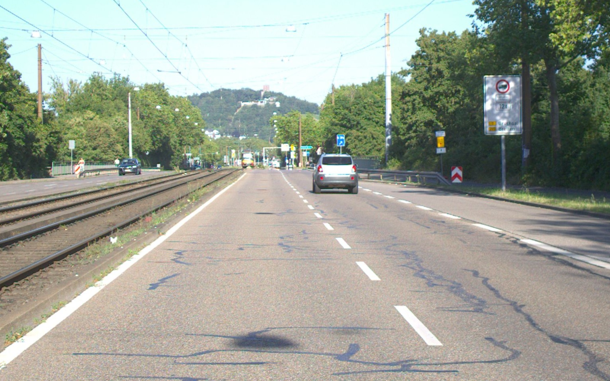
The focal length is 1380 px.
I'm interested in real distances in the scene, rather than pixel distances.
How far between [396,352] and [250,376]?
166 centimetres

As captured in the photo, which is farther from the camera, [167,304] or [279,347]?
[167,304]

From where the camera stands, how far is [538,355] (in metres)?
10.9

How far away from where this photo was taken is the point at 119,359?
34.1ft

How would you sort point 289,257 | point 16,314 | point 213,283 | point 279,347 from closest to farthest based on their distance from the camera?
point 279,347 < point 16,314 < point 213,283 < point 289,257

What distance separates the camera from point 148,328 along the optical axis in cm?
1243

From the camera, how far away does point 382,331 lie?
1229 cm

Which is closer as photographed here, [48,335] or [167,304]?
[48,335]

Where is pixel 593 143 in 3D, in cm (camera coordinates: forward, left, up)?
(6223, -1297, 212)

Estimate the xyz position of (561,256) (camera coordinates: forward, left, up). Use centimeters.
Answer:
(2227, -412, -105)

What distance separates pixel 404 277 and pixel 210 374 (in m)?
8.29

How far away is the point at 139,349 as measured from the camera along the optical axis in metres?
11.1

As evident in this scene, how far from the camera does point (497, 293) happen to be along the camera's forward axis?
15919 mm

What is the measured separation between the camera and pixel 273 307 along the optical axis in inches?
562

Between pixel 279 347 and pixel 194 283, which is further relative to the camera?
pixel 194 283

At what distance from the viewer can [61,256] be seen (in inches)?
896

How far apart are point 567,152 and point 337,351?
180 feet

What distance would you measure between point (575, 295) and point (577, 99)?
50.3 m

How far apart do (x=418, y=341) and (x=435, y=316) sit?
1865 mm

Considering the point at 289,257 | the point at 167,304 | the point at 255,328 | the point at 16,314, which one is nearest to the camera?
the point at 255,328

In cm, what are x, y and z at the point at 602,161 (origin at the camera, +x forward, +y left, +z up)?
(5899, -1268, 124)

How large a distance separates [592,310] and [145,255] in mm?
8729

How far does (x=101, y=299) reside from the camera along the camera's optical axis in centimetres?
1489
